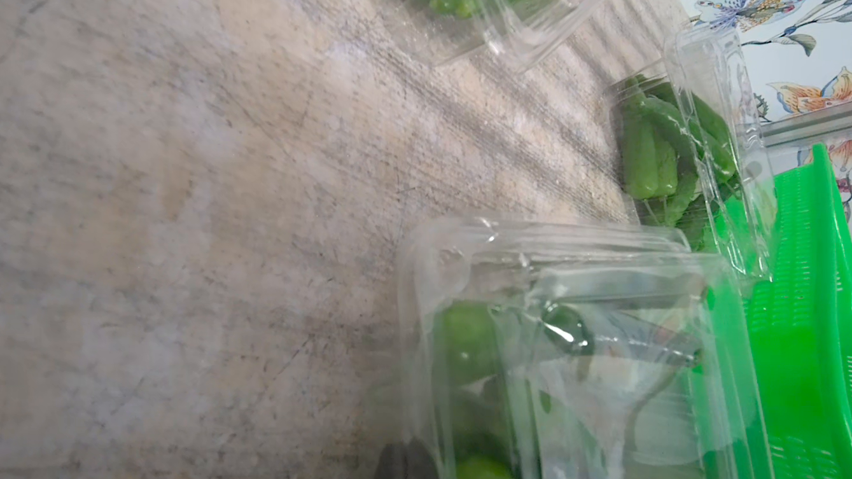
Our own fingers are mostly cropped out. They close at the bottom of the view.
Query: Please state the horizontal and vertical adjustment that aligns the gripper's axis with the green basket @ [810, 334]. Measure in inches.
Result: right 10.1 inches, then down 3.6 inches
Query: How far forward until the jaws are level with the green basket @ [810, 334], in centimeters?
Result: approximately 15.2 centimeters
